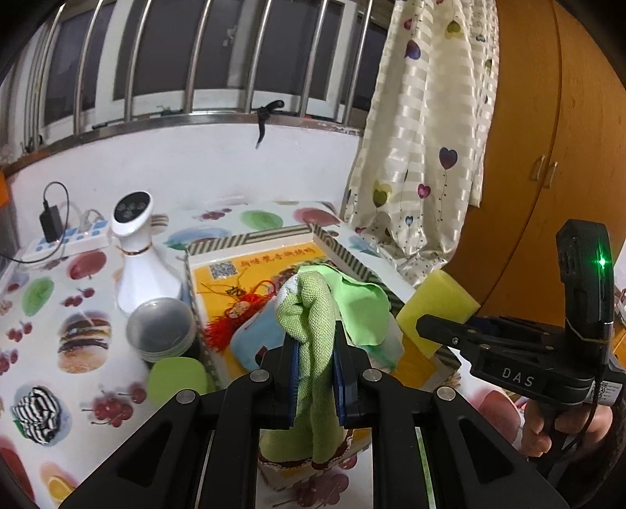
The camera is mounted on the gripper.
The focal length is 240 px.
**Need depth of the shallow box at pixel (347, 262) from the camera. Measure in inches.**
14.4 inches

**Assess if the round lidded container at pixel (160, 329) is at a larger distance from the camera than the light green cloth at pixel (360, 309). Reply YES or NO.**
NO

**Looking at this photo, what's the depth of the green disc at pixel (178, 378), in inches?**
5.6 inches

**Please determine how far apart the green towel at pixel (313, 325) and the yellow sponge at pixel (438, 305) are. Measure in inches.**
4.7 inches

